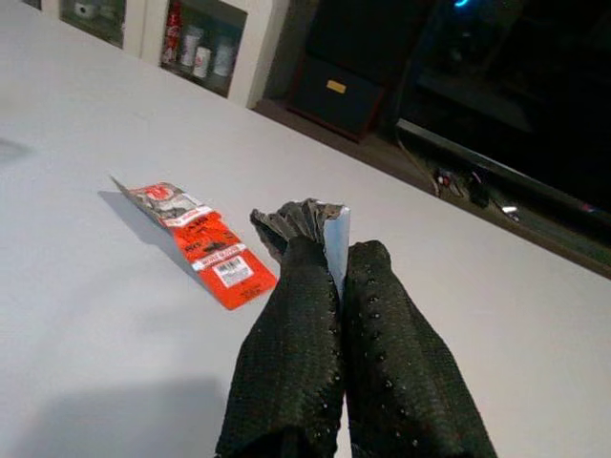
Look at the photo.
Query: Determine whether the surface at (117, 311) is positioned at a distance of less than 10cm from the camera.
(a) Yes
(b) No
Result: (b) No
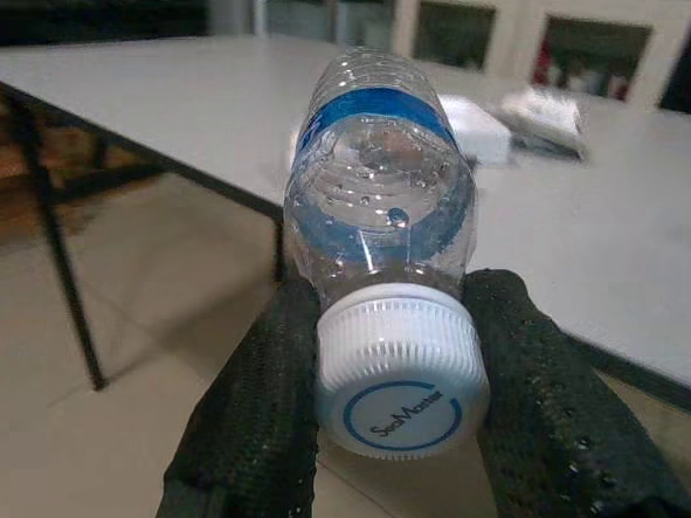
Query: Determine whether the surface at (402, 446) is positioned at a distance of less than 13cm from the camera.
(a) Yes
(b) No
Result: (a) Yes
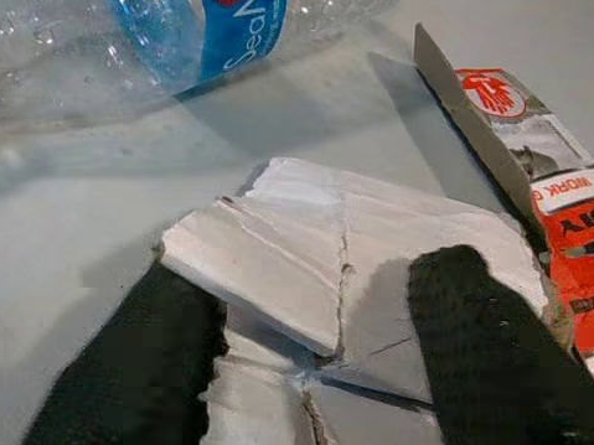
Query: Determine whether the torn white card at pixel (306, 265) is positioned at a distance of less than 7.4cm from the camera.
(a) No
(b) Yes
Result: (a) No
